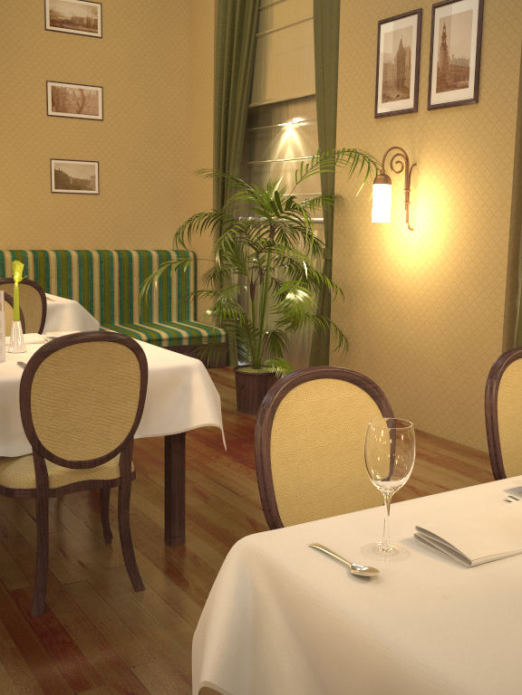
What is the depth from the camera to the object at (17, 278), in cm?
335.3
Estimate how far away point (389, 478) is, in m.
1.320
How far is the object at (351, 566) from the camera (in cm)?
133.8
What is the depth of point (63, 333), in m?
3.726
